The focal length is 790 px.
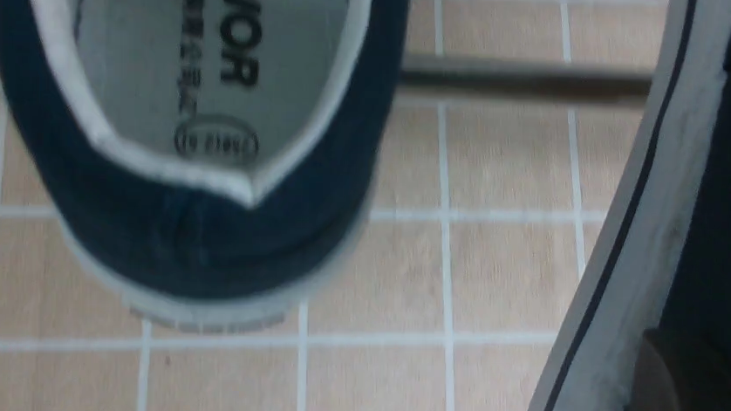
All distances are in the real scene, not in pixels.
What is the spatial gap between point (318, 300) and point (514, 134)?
0.092 metres

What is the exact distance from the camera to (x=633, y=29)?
298 mm

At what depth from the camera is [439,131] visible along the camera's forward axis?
0.919 ft

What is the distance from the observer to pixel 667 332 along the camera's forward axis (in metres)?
0.109

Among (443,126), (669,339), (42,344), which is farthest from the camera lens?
(443,126)

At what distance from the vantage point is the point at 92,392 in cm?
24.7

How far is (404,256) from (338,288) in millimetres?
25

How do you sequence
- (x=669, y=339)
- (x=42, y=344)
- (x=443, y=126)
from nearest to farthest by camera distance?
(x=669, y=339), (x=42, y=344), (x=443, y=126)

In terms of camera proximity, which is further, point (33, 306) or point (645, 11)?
point (645, 11)

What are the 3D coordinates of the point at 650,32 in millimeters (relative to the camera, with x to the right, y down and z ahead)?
(110, -67, 299)

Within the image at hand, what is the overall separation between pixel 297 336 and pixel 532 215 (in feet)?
0.302

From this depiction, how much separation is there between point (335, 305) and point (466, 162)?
0.226 ft

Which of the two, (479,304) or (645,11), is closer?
(479,304)

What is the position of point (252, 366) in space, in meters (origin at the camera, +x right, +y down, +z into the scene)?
(-0.036, 0.051, 0.255)

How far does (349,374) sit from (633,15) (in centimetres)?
17.3

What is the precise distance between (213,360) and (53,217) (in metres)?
0.069

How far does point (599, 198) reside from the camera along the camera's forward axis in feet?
0.925

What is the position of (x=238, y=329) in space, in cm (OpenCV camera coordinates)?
(-4.1, 4.0, 25.6)

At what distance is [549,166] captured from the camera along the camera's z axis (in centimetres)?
28.2

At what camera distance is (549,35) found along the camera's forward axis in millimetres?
293

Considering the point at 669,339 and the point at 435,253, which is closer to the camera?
the point at 669,339

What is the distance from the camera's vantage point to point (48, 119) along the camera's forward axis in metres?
0.120

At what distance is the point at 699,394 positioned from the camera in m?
0.094
